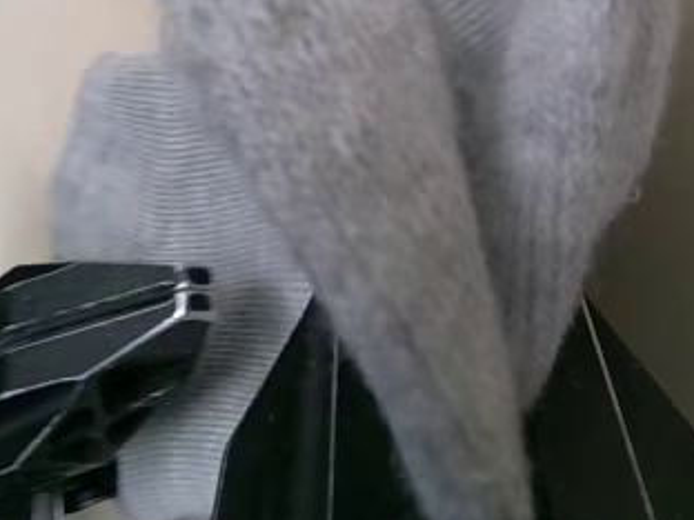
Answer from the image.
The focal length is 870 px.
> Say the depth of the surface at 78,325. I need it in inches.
5.4
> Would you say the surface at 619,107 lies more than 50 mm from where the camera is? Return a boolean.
true
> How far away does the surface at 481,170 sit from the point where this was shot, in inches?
2.6
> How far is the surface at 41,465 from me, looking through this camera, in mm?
152
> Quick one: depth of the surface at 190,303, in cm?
12.5
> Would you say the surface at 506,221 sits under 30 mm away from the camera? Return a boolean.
false
